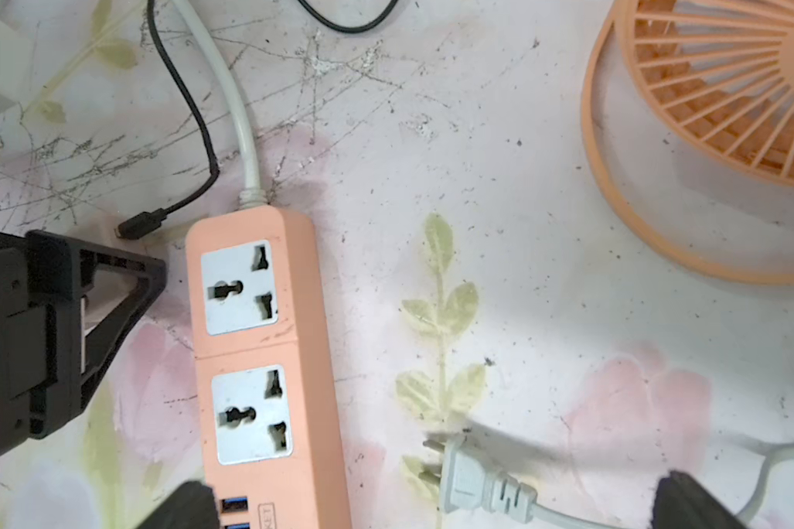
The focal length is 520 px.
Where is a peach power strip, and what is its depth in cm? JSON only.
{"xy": [268, 403], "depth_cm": 21.6}
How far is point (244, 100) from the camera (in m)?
0.273
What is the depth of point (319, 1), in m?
0.271
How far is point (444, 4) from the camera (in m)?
0.256
